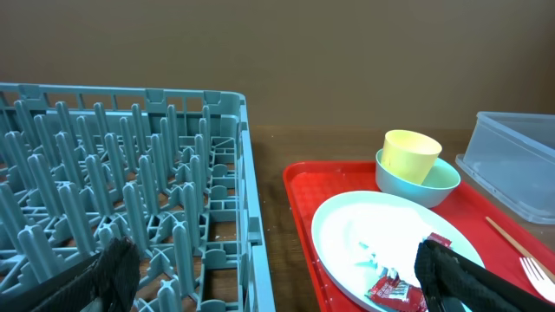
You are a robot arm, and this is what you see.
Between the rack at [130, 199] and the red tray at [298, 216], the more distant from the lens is the red tray.
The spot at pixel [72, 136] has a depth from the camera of 43.1 centimetres.
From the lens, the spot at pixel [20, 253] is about 27.6 centimetres away.
